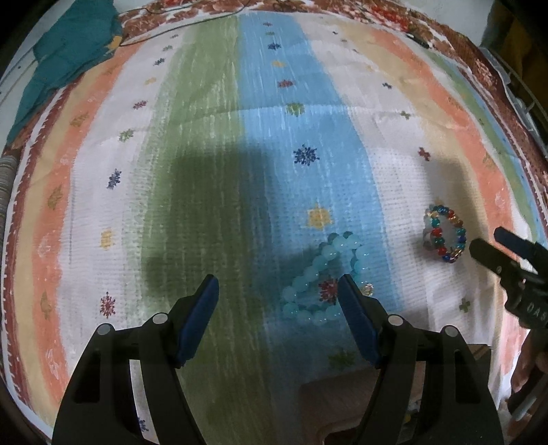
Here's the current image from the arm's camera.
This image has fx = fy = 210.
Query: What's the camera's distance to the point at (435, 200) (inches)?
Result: 6.9 inches
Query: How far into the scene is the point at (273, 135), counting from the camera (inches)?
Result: 7.3 inches
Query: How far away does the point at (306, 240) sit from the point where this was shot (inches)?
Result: 6.3 inches
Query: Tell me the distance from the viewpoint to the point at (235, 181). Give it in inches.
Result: 6.7 inches
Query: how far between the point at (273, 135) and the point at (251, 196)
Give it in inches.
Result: 2.7 inches
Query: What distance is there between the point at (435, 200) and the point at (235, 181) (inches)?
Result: 8.0 inches
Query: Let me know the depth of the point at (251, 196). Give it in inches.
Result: 6.6 inches
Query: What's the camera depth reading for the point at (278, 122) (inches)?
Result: 7.5 inches
